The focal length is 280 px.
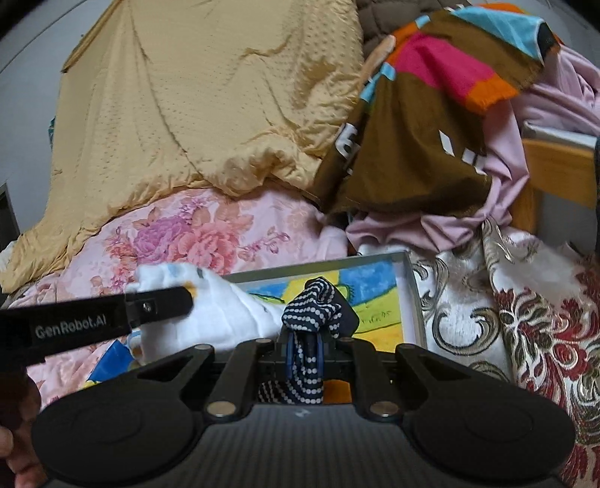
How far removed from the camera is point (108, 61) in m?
0.614

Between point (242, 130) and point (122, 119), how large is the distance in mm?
396

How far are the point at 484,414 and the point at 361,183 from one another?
31.9cm

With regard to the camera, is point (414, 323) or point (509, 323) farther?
point (414, 323)

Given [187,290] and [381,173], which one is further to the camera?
[381,173]

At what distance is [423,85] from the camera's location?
0.260m

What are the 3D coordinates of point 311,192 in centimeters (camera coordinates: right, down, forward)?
(1.2, -10.7, 42.7)

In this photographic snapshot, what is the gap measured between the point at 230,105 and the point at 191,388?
2.489 ft

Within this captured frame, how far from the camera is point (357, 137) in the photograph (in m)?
0.393

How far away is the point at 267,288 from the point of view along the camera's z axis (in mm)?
355

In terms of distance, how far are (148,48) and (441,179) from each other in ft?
3.188

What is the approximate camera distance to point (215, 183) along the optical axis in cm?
50.9

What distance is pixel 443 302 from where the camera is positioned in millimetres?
218

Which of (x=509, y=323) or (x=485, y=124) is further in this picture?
(x=485, y=124)

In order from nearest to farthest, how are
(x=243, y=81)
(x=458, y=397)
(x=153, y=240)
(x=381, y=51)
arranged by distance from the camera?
(x=458, y=397), (x=381, y=51), (x=153, y=240), (x=243, y=81)

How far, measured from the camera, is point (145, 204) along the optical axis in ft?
1.799

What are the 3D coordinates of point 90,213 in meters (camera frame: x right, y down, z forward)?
(-0.543, -0.120, 0.551)

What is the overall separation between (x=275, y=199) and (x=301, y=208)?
0.055m

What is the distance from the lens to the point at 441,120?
0.258 meters

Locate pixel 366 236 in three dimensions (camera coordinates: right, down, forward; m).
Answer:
(0.082, -0.032, 0.360)

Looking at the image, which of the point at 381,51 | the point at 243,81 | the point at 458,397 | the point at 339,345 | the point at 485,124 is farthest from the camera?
the point at 243,81

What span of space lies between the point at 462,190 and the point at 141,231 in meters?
0.562

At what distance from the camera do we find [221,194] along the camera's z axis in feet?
1.742
